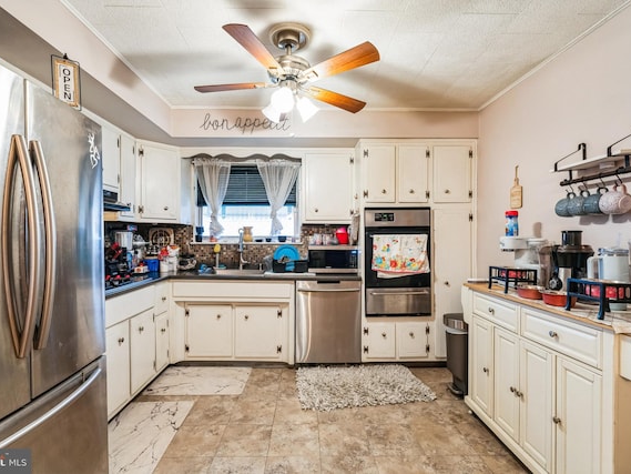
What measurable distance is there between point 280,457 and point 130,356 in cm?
135

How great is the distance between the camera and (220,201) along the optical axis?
3563 millimetres

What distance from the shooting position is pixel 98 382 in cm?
127

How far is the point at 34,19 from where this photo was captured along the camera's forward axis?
1.42 m

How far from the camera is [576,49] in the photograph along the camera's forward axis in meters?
1.92

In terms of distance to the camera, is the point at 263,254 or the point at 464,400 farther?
the point at 263,254

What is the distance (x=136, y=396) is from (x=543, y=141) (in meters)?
3.65

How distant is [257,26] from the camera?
1.81 meters

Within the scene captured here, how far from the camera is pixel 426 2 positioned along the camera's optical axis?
5.32 feet

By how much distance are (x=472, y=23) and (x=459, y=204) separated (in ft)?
5.38

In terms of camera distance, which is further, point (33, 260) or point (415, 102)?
point (415, 102)

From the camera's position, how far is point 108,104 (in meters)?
2.24

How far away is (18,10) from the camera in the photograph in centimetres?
134

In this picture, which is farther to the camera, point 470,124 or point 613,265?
point 470,124

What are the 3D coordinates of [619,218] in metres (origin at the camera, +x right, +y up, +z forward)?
(1.63, 0.10, 1.66)

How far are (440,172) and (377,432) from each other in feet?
7.67

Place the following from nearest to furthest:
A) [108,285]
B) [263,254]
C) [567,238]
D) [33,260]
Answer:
[33,260]
[567,238]
[108,285]
[263,254]

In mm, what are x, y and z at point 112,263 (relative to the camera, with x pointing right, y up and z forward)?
(-1648, -215, 2423)

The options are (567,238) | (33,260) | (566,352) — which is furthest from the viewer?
(567,238)

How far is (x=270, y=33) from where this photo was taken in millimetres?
1854

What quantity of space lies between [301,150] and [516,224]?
2.11 meters

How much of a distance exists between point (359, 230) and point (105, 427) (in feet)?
7.89

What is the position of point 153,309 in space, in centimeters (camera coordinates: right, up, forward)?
(-142, -63, 263)
